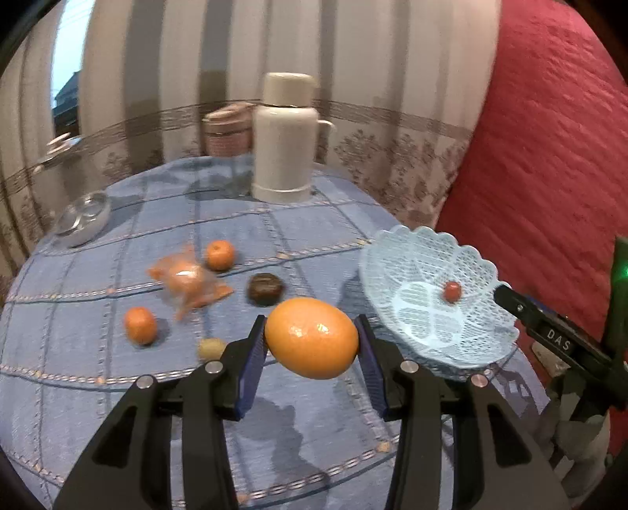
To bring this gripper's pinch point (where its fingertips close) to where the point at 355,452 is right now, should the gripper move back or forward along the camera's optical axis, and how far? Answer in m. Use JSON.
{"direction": "forward", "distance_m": 0.020}

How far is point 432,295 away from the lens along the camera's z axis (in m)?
0.296

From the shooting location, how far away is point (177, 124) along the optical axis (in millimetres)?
411

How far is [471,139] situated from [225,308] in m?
1.200

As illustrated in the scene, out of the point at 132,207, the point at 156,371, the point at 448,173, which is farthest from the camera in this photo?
the point at 448,173

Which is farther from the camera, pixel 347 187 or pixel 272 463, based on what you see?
pixel 347 187

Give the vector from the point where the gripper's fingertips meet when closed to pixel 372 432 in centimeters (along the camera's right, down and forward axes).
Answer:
(5.4, 11.7, 3.6)

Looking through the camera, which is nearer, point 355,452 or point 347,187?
point 355,452

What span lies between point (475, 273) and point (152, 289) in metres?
0.448

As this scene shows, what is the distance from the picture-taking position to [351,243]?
370 mm

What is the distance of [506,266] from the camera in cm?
75.9

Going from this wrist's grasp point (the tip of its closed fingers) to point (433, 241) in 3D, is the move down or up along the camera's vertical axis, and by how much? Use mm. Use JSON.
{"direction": "up", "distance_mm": 61}

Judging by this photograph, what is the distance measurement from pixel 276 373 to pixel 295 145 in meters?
0.354

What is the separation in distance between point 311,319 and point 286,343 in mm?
15

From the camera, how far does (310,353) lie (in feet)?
0.309

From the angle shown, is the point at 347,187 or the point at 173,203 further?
the point at 347,187

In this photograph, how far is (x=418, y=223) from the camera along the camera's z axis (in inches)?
39.10

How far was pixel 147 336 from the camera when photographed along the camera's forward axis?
7.71 inches

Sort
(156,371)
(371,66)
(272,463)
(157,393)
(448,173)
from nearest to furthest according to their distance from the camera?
(157,393)
(272,463)
(156,371)
(371,66)
(448,173)

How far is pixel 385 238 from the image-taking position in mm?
301

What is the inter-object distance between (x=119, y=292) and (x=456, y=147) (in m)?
1.175

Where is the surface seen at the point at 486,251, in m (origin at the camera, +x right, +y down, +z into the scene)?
(0.760, -0.032, 0.849)

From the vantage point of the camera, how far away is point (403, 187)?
0.803m

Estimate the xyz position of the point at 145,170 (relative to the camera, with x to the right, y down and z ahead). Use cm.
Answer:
(-43.9, -23.4, 50.0)

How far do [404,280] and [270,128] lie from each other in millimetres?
322

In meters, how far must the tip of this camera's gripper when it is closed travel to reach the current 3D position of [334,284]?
0.175

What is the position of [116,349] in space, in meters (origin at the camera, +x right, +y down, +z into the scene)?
(-0.216, 0.101, 0.190)
